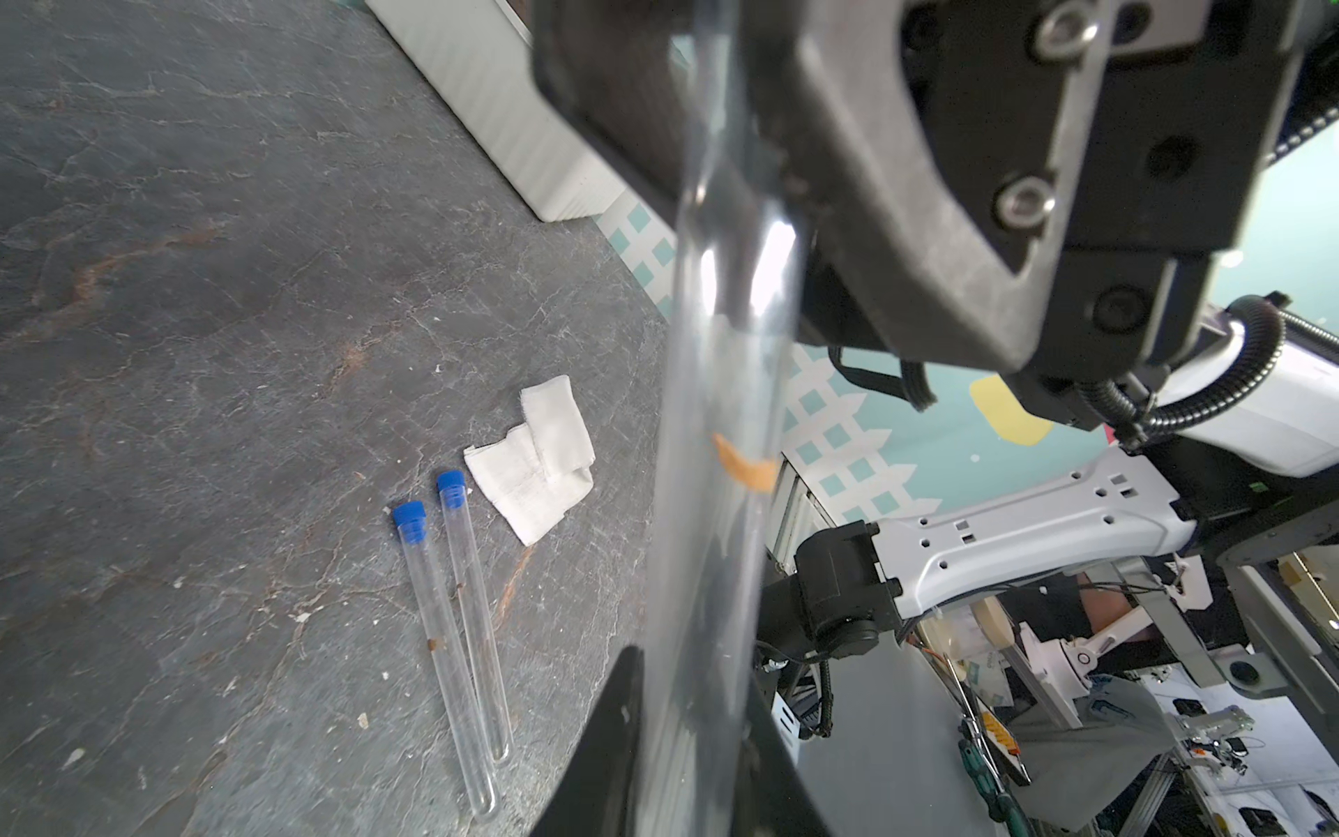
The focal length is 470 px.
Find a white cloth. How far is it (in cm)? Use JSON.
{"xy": [532, 495], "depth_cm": 35.1}
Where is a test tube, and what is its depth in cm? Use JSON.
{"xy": [471, 594], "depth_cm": 28.4}
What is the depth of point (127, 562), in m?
0.193
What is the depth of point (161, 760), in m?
0.174
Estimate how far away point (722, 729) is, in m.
0.073
